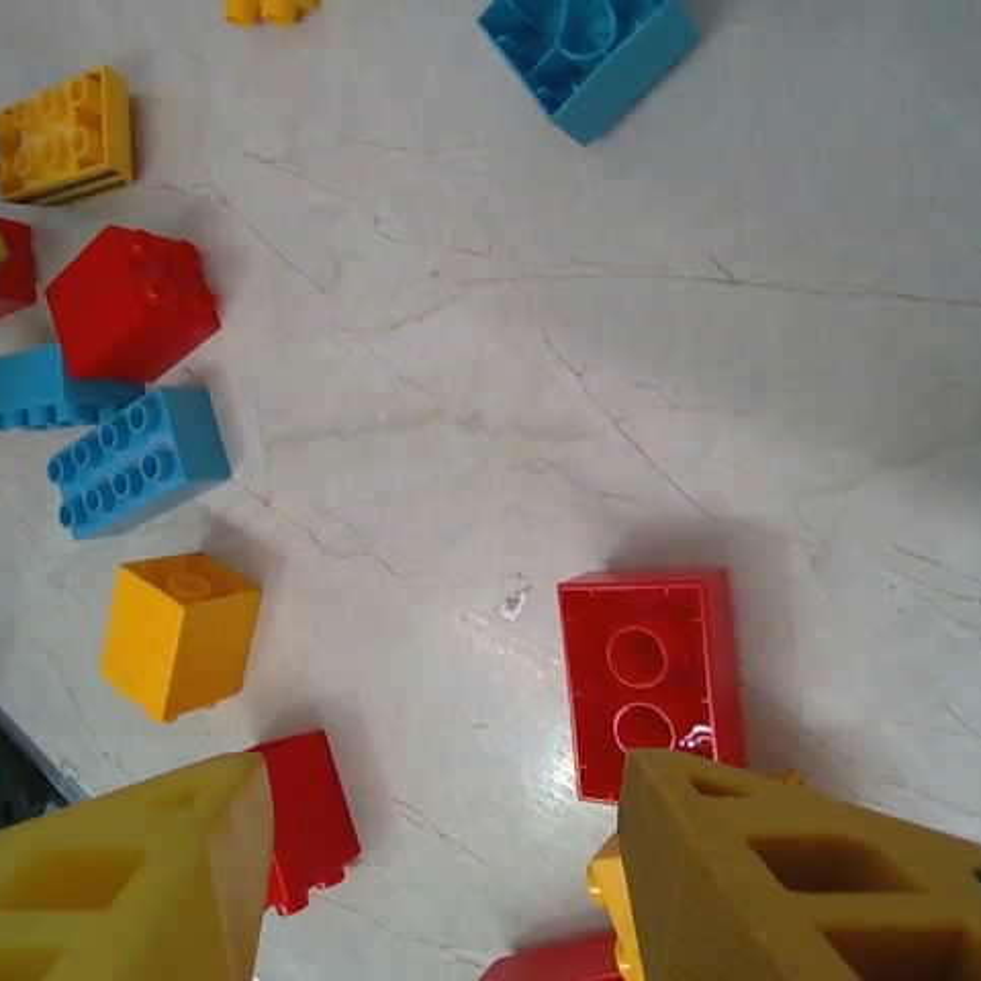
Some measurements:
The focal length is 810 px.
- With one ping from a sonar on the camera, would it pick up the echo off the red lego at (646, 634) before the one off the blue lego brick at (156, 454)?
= yes
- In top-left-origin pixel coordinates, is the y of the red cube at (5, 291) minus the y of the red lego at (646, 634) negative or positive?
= negative
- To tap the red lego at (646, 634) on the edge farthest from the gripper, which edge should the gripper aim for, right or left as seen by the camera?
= right
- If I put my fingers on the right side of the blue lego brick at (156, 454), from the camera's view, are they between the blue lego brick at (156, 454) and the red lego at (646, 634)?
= yes
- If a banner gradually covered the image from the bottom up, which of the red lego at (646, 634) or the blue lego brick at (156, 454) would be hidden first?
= the red lego
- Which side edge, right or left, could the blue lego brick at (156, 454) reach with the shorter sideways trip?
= left
